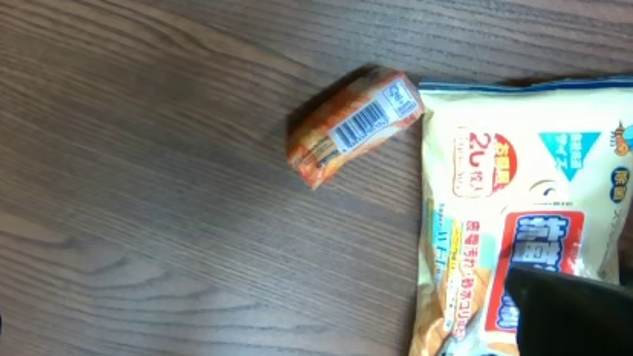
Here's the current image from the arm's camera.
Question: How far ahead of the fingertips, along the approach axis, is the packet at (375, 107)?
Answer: The packet at (375, 107) is 15.9cm ahead.

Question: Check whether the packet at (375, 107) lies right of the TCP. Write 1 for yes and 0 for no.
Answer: 1

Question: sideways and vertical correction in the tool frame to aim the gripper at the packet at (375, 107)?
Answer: You'd move 6.3cm right and 2.8cm down.

